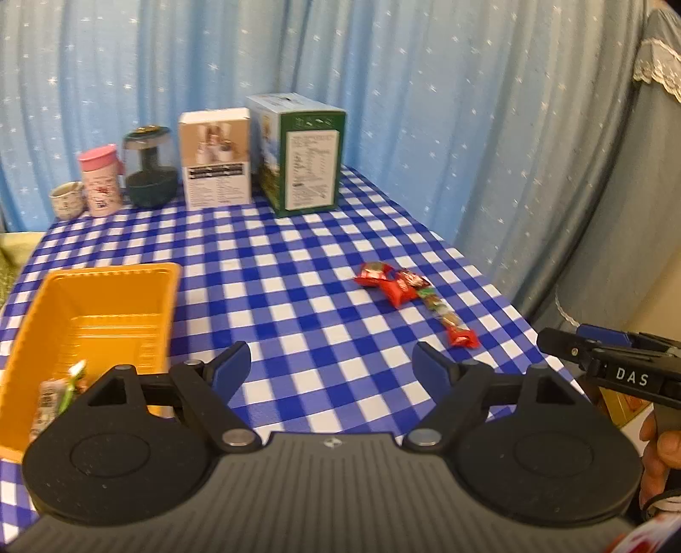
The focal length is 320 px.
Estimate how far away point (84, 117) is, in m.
0.663
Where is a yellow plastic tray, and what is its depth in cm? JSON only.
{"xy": [107, 317], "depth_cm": 35.6}
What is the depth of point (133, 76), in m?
0.624
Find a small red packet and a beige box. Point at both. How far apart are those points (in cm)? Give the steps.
Small red packet: pixel (374, 271), depth ≈ 45.4 cm
Beige box: pixel (213, 137), depth ≈ 52.9 cm
Gap in the image plane ≈ 37.8 cm
Depth gap = 52.9 - 45.4 = 7.5 cm
Total distance = √(gap in the image plane² + depth gap²) = √(37.8² + 7.5²) = 38.5 cm
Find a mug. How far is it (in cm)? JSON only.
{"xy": [67, 198], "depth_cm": 50.1}
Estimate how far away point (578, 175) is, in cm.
90.3
